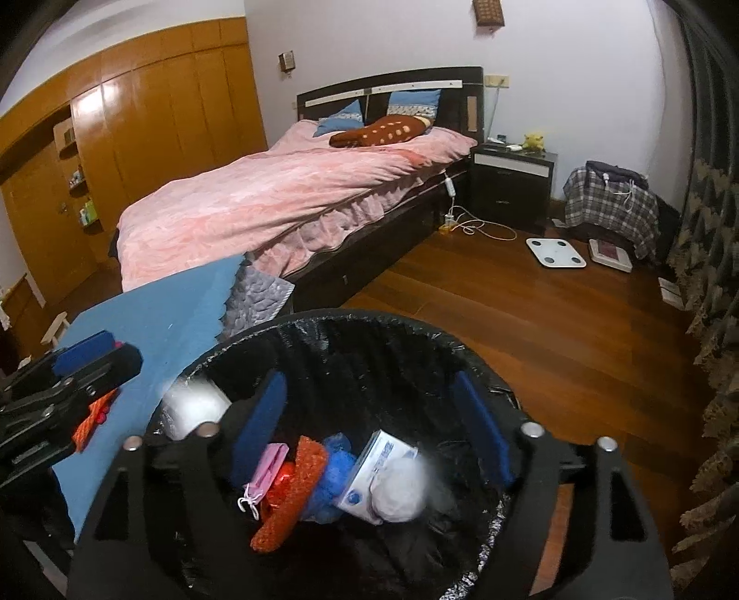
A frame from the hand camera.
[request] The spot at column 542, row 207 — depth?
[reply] 52.4 inches.
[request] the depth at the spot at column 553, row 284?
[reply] 42.8 inches.
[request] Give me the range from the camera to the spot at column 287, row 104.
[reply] 99.0 inches.
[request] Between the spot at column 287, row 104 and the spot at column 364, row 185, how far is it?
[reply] 98.2 inches.
